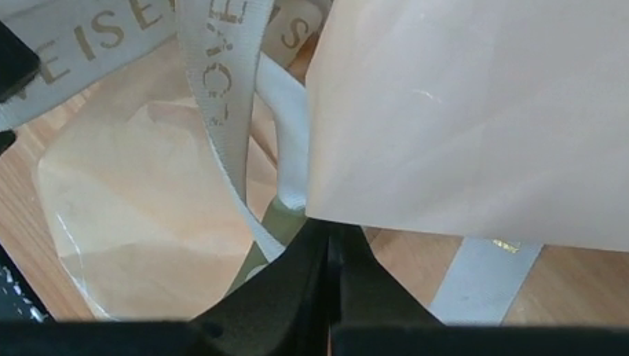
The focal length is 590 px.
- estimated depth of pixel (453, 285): 22.0 centimeters
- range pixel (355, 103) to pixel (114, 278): 15.8 centimeters
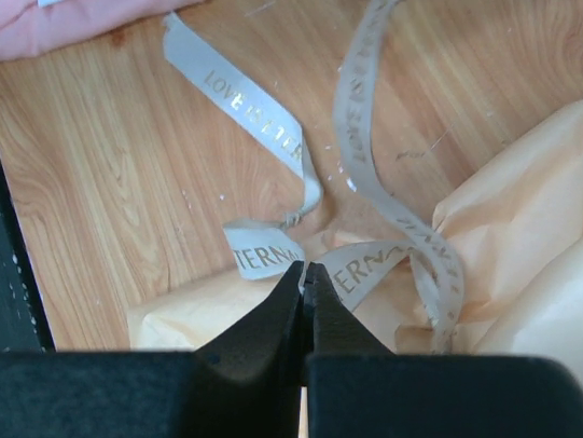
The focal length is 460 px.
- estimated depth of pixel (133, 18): 31.6 centimeters
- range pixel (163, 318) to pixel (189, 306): 1.6 centimeters
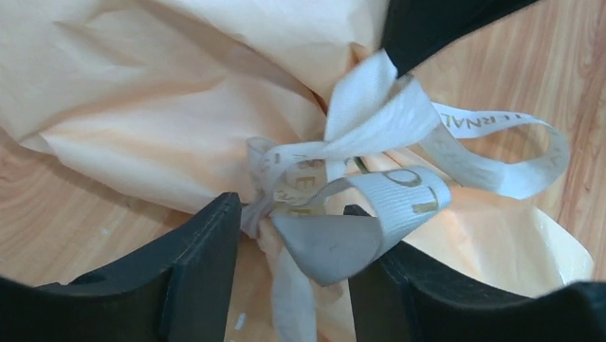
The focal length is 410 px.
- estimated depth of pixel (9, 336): 3.9 centimeters
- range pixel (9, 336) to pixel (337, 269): 7.9 centimeters
